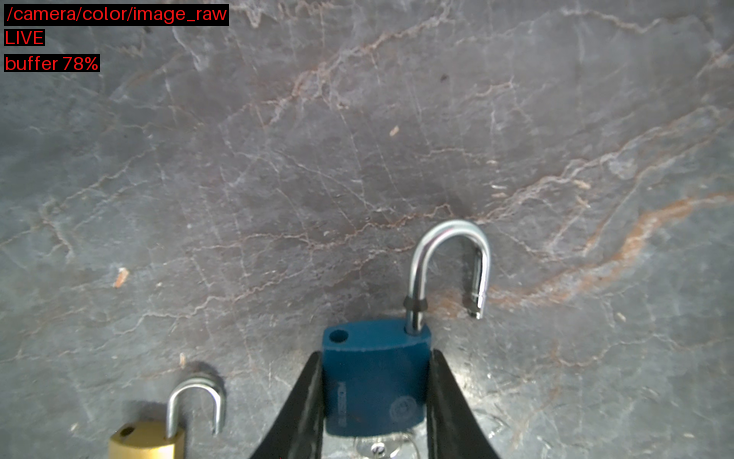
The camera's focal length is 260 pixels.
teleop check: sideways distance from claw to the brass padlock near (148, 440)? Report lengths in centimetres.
left 8.6 cm
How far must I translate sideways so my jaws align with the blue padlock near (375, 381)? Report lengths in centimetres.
right 0.2 cm
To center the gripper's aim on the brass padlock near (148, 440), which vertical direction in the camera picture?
down
